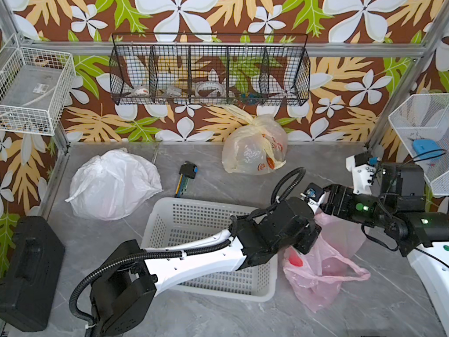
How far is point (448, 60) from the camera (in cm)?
87.2
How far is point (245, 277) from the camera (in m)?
0.901
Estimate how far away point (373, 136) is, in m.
1.222
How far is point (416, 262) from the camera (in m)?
0.502
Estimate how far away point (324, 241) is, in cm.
78.6
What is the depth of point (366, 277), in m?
0.730
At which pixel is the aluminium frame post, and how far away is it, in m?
(407, 89), 1.048 m
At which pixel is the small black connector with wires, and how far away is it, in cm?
(187, 172), 112.4 cm
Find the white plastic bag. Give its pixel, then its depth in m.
(129, 182), 0.966 m
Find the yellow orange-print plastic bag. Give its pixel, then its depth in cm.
(258, 147), 106.8 cm
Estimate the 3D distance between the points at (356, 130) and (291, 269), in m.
0.745
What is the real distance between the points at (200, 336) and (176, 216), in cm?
33.5
